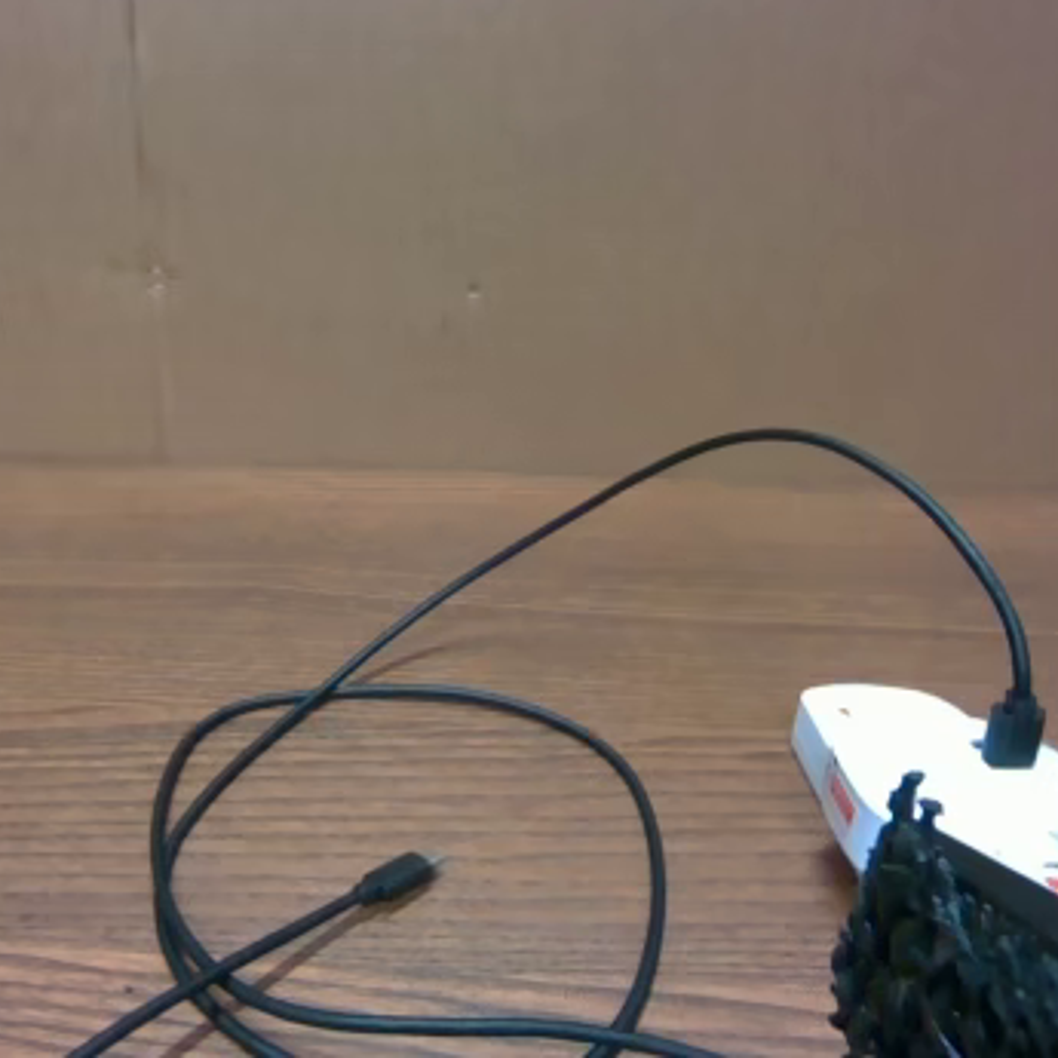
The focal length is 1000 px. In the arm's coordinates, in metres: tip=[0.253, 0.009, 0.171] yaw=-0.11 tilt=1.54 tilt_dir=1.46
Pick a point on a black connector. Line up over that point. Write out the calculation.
Black connector: pixel (1016, 722)
Where the gripper would land: below the picture
Offset right in the picture ≈ 0.184 m
Offset up in the picture ≈ 0.161 m
Picture right, in the arm's axes = (cos(yaw), sin(yaw)) = (cos(-0.11), sin(-0.11)) = (0.994, -0.110)
Picture up, in the arm's axes = (-sin(yaw), cos(yaw)) = (0.110, 0.994)
Move = offset right * picture right + offset up * picture up = 0.184 * (0.994, -0.110) + 0.161 * (0.110, 0.994) = (0.201, 0.140) m
Target = tip + move = (0.253, 0.009) + (0.201, 0.140) = (0.454, 0.149) m
Distance to move = sqrt(0.201^2 + 0.140^2) = 0.245 m
Already lined up (within 0.02 m)? 0.245 >= 0.02, so no
